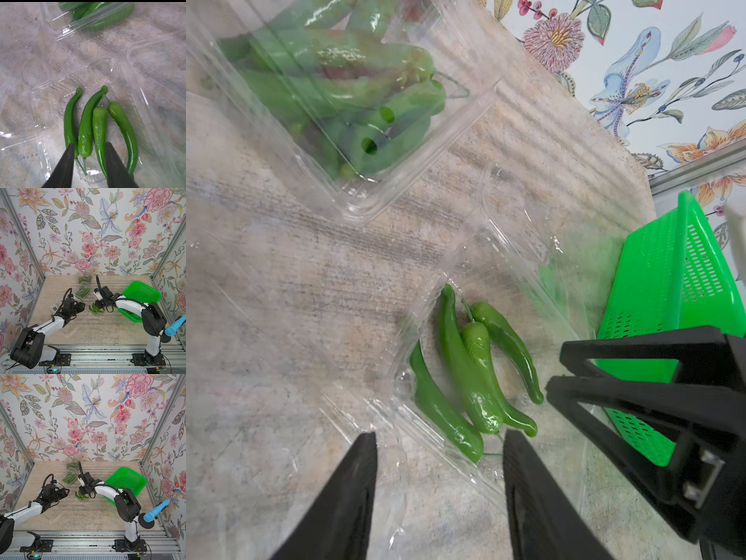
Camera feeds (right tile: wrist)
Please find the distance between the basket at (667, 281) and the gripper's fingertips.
34.3 centimetres
